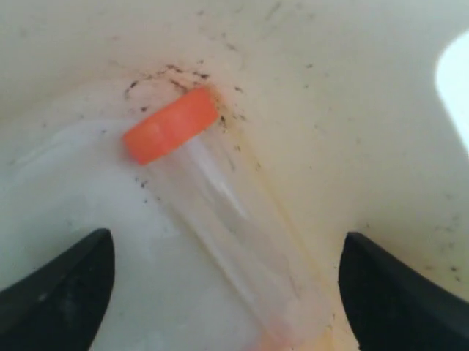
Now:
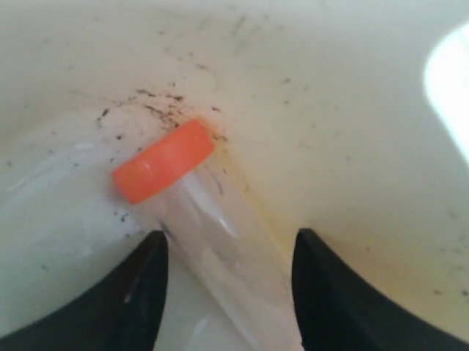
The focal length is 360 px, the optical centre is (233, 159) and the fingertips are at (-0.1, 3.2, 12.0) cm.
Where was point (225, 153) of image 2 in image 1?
[241, 131]
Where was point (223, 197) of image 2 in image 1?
[235, 173]
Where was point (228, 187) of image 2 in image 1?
[240, 164]
